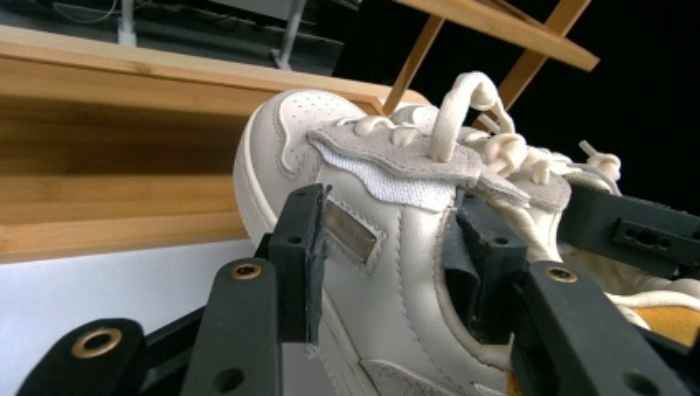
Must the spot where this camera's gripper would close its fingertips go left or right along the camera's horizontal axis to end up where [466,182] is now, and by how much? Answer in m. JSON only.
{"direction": "right", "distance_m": 0.021}

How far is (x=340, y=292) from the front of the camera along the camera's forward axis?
0.317 feet

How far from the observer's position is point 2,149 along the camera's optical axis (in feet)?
0.77

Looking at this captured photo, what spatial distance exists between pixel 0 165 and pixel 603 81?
1.27 m

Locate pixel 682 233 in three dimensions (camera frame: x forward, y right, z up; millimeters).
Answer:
(106, 99, -10)

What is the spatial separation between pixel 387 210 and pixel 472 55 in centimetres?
145.2

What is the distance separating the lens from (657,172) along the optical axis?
92.7 centimetres

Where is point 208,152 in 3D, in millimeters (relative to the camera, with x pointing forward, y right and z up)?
(311, -123, 40)

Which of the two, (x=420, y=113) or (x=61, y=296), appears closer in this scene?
(x=420, y=113)

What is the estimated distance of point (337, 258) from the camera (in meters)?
0.10

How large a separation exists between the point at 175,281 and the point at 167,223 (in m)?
0.04

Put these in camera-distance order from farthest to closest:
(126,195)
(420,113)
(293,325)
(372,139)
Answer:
(126,195) > (420,113) > (372,139) > (293,325)

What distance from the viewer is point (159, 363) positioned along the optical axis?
63 millimetres

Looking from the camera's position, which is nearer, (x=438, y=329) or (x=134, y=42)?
(x=438, y=329)

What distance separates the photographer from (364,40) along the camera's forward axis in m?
1.63

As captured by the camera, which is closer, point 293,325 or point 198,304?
point 293,325

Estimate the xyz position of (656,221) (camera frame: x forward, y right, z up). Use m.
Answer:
(0.108, 0.093, -0.007)

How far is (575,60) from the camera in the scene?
268 mm

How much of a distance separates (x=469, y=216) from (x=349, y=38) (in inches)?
68.66

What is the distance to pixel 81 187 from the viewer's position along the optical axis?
238mm

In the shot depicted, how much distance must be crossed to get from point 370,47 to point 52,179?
157.3 cm

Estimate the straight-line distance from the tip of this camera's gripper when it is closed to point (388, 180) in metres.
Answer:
0.02

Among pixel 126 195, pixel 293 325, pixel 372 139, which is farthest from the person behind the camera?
pixel 126 195

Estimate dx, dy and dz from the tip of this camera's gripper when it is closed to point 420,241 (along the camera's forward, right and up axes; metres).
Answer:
(-0.025, 0.008, -0.003)

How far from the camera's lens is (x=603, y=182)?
13.9cm

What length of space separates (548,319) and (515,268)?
1.5 cm

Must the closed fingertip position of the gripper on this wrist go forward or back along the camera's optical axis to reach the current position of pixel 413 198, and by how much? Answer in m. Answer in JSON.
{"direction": "back", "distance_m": 0.022}
